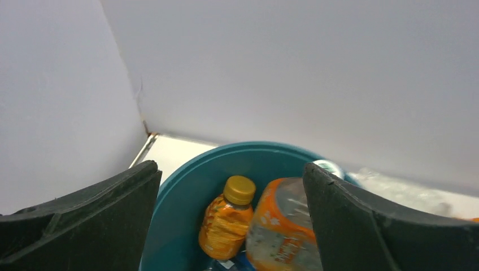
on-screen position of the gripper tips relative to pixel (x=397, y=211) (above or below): above
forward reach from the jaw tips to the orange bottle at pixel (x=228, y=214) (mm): 44
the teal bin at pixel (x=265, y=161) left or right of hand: right
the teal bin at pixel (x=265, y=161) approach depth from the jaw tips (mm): 98
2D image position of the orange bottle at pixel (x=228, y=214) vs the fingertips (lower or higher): lower
